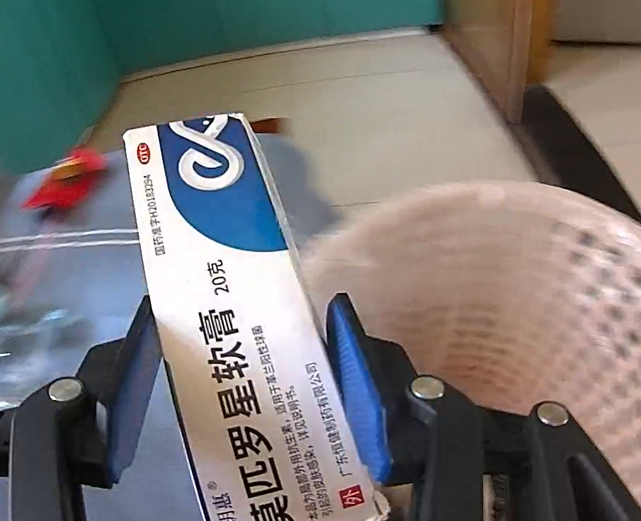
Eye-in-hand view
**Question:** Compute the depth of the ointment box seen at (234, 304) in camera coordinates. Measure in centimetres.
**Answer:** The camera is 11 centimetres from the ointment box seen at (234, 304).

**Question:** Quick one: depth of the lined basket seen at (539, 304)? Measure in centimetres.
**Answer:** About 31 centimetres from the camera.

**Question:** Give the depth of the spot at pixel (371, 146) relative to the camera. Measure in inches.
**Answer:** 43 inches from the camera.

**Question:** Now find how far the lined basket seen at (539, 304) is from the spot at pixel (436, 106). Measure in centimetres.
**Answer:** 101 centimetres or so.

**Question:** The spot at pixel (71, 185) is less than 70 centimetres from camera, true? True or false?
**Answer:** True

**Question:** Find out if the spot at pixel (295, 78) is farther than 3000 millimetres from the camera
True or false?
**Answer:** False

